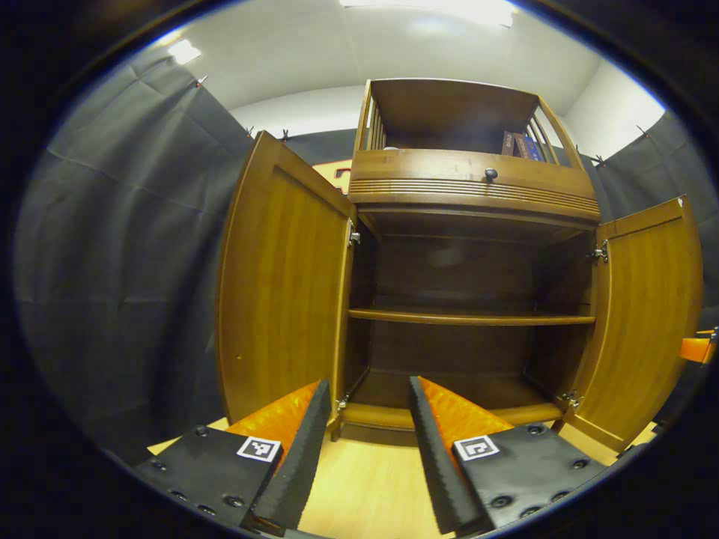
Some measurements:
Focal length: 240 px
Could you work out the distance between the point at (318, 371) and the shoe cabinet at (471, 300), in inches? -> 22.3
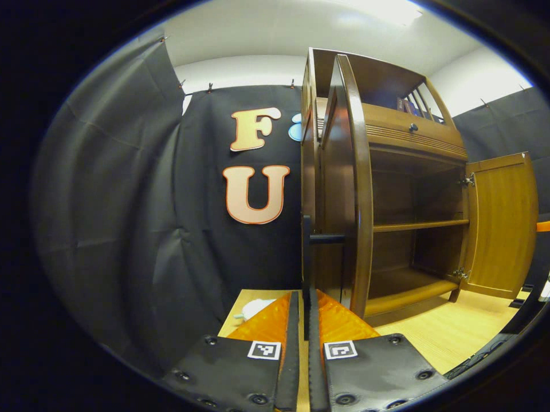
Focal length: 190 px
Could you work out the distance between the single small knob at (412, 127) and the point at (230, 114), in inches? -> 36.9
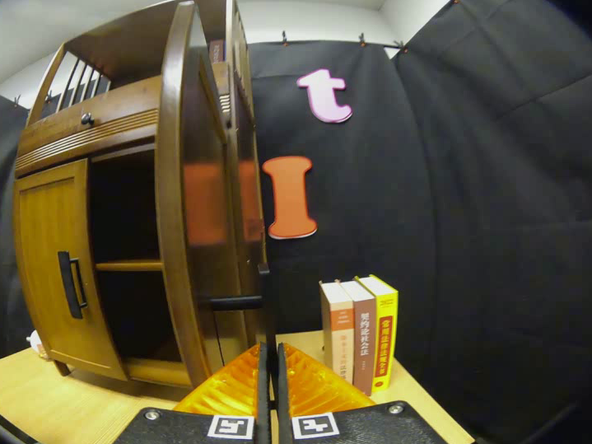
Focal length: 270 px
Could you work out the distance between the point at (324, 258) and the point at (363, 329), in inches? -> 20.8
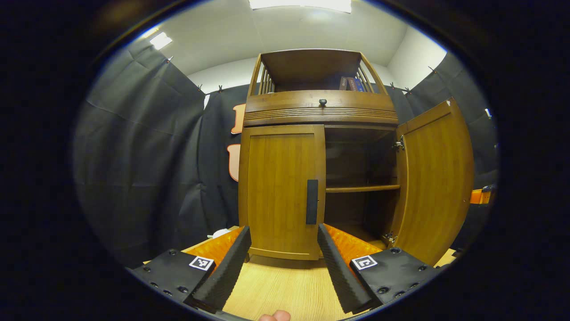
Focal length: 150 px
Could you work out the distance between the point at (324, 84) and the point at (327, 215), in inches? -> 38.1
